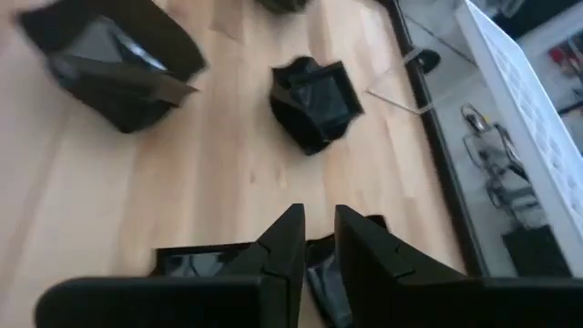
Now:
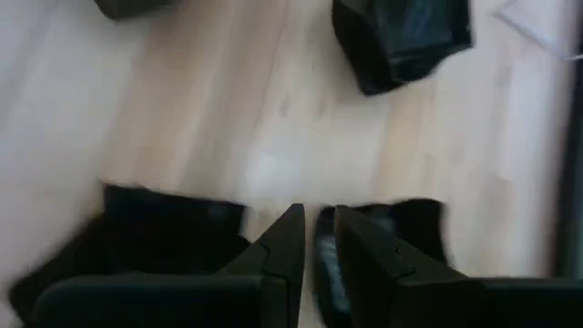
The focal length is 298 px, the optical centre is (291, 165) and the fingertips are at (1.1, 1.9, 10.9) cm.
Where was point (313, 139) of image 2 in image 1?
[279, 196]
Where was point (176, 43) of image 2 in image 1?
[163, 141]
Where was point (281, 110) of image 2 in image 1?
[250, 179]
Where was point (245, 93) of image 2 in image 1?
[222, 170]
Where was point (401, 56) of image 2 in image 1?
[325, 124]
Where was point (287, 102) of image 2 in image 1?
[253, 172]
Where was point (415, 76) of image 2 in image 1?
[337, 137]
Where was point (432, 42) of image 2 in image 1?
[338, 114]
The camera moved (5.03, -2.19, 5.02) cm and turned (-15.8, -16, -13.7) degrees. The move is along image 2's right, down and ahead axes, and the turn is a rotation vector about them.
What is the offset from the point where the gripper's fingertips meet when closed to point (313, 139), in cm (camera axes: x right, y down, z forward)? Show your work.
In image 1: (279, 196)
Lens distortion: small
Without the rotation = (279, 196) rotated by (15.8, 16, 13.7) degrees = (366, 120)
Shift in x = 366 - 313 = 53 px
Pixels from centre = 366 - 291 = 75 px
Depth = (focal length × move right - pixels from centre × move ahead) / shift = (298 × 5.03 - 75 × 5.02) / 53 = (1498.94 - 376.5) / 53 = 1122.44 / 53 = 21.2 cm
Right of the camera = (x - centre x) × depth / focal length = (313 - 291) × 21.2 / 298 = 1.6 cm
Down from the camera = (y - centre y) × depth / focal length = (139 - 165) × 21.2 / 298 = -1.8 cm
From the fingertips = (right, down, depth) - fingertips = (1.6, -1.8, 21.2) - (1.1, 1.9, 10.9) = (0.5, -3.7, 10.3) cm
If I closed now, would that point be between the fingertips? no
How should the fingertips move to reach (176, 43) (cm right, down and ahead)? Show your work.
In image 1: (163, 141)
Lens distortion: small
Without the rotation = (163, 141) rotated by (15.8, 16, 13.7) degrees = (266, 39)
Shift in x = 266 - 176 = 90 px
Pixels from centre = 266 - 291 = -25 px
Depth = (focal length × move right - pixels from centre × move ahead) / shift = (298 × 5.03 - (-25) × 5.02) / 90 = (1498.94 - (-125.5)) / 90 = 1624.44 / 90 = 18.0 cm
Right of the camera = (x - centre x) × depth / focal length = (176 - 291) × 18.0 / 298 = -6.9 cm
Down from the camera = (y - centre y) × depth / focal length = (43 - 165) × 18.0 / 298 = -7.4 cm
From the fingertips = (right, down, depth) - fingertips = (-6.9, -7.4, 18.0) - (1.1, 1.9, 10.9) = (-8.0, -9.3, 7.1) cm
If I closed now, would that point be between the fingertips? no
